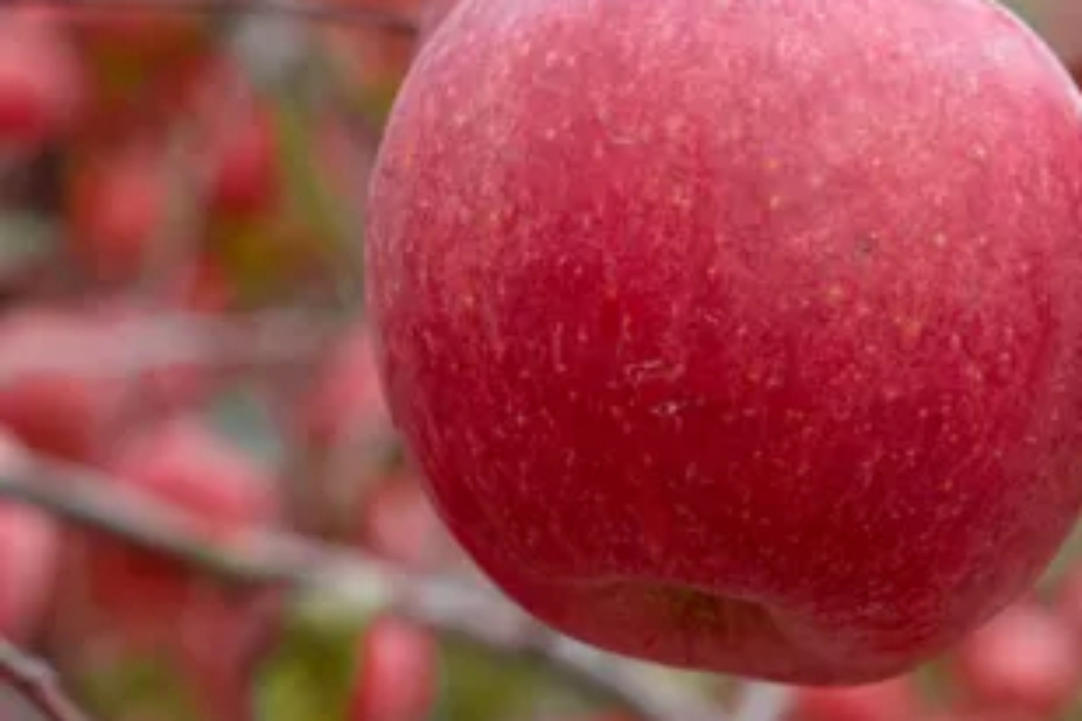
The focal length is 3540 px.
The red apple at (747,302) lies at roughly 348 millimeters from the camera.
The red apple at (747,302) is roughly 80 millimeters across.
